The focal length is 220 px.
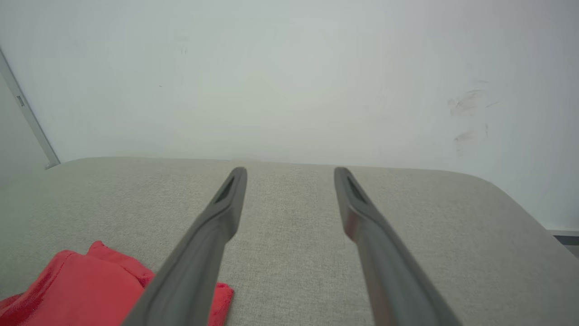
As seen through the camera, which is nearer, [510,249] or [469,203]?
[510,249]

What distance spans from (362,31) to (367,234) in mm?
582

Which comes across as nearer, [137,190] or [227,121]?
[137,190]

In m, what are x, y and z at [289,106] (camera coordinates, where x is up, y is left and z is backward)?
(0.150, -0.002, -0.629)

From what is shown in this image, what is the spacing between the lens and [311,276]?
0.253 meters

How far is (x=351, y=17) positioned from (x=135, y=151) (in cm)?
81.4

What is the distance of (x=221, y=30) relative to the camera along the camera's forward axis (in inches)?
22.57

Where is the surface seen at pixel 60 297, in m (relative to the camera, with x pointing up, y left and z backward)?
(-0.143, 0.235, -0.212)

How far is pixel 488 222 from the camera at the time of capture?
0.325 m

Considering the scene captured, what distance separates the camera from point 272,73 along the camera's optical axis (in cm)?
59.8

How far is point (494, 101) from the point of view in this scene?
53.7 cm

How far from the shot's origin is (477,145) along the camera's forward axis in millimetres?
588

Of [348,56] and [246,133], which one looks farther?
[246,133]

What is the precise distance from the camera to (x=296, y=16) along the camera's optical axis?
21.07 inches

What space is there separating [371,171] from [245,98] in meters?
0.397

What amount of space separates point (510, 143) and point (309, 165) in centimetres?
55.4

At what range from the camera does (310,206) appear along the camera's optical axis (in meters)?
0.364
